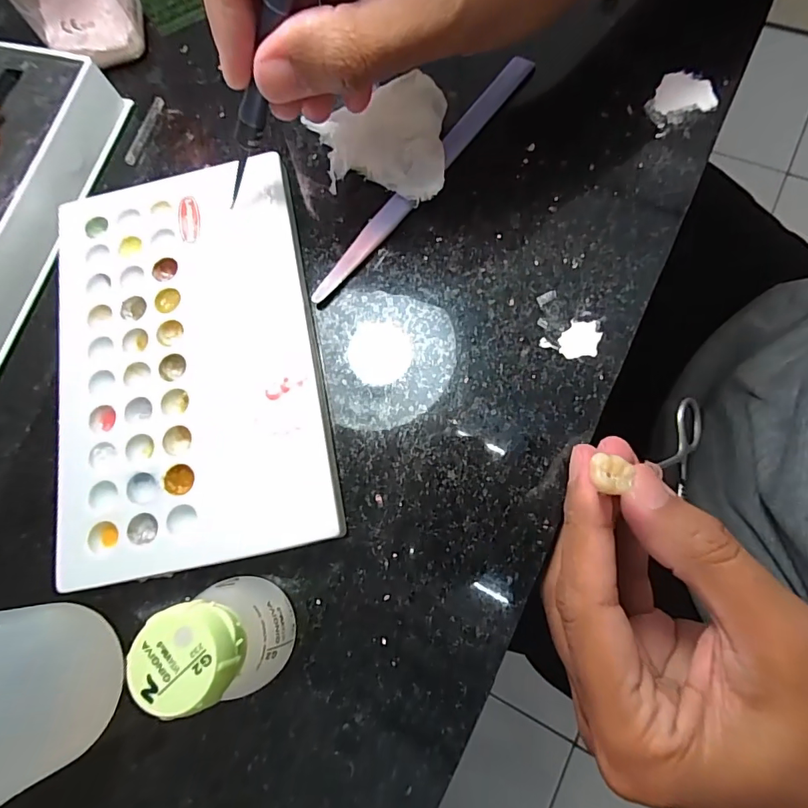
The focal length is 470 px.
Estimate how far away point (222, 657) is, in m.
0.120
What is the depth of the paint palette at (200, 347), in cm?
17.1
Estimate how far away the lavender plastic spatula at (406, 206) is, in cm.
19.1
